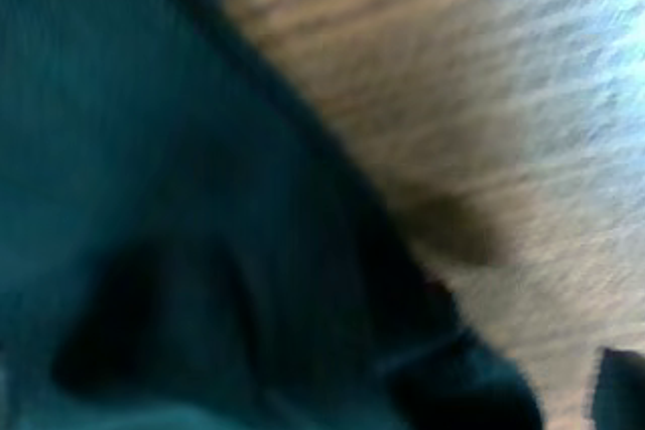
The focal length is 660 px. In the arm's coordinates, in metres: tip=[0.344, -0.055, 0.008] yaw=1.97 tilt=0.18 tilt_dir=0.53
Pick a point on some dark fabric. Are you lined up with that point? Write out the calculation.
Dark fabric: at (7, 162)
Where the gripper would land: (313, 297)
Offset right in the image ~ -0.045 m
Offset up in the image ~ 0.025 m
Image right, in the arm's axes = (cos(yaw), sin(yaw)) = (cos(1.97), sin(1.97)) = (-0.389, 0.921)
Image up, in the arm's axes = (-sin(yaw), cos(yaw)) = (-0.921, -0.389)
Move = offset right * image right + offset up * image up = -0.045 * (-0.389, 0.921) + 0.025 * (-0.921, -0.389) = (-0.006, -0.051) m
Goal = tip + move = (0.344, -0.055) + (-0.006, -0.051) = (0.338, -0.106) m
Length of the move = sqrt((-0.006)**2 + (-0.051)**2) = 0.051 m
Lined up (within 0.02 m)? 0.051 >= 0.02, so no
